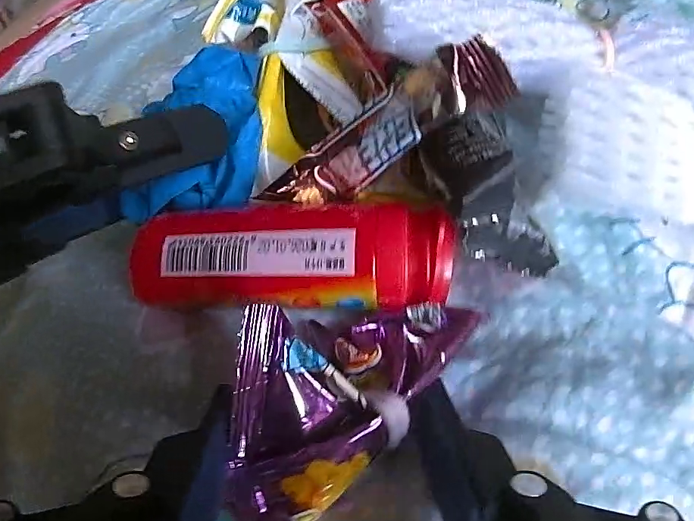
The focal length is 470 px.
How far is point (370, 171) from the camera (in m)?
0.117
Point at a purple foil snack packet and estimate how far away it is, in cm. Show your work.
Position in the image: (304, 425)
Endpoints: (239, 339), (385, 445)
Apparent size = √((385 − 239)² + (445 − 339)²) = 180 px
True size ≈ 4.1 cm
Depth = focal length × true size / apparent size = 470 × 4.1 / 180 = 10.7 cm
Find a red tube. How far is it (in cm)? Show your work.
Position in the image: (274, 253)
Endpoints: (293, 205), (293, 306)
Apparent size = 306 − 205 = 101 px
True size ≈ 2.6 cm
Depth = focal length × true size / apparent size = 470 × 2.6 / 101 = 12.1 cm
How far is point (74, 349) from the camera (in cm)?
15.3
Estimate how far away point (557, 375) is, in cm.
10.6
